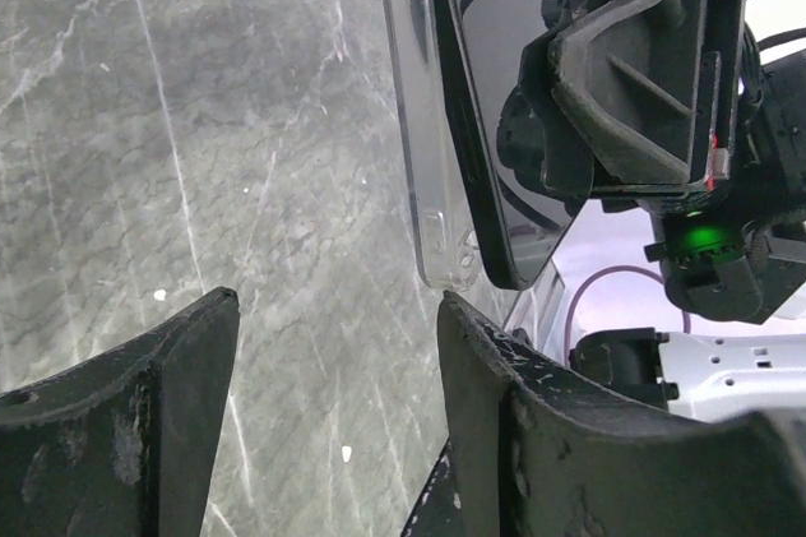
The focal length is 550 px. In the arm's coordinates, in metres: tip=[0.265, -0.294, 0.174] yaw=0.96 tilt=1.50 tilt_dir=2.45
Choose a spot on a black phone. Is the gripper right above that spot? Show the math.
Black phone: pixel (478, 14)
Going straight down, the gripper lands at: (337, 298)
Offset right in the image ≈ -0.024 m (measured parallel to the ground, though from here the point appears right of the landing spot)
Offset up in the image ≈ 0.040 m
Image right, in the arm's axes = (cos(yaw), sin(yaw)) = (cos(0.96), sin(0.96)) = (0.574, 0.819)
Image up, in the arm's axes = (-sin(yaw), cos(yaw)) = (-0.819, 0.574)
Move = offset right · image right + offset up · image up = -0.024 · (0.574, 0.819) + 0.040 · (-0.819, 0.574) = (-0.047, 0.003) m
New position = tip + move = (0.265, -0.294) + (-0.047, 0.003) = (0.218, -0.291) m
Distance to move = √((-0.047)² + 0.003²) = 0.047 m
Lined up (within 0.02 m)? 0.047 ≥ 0.02, so no
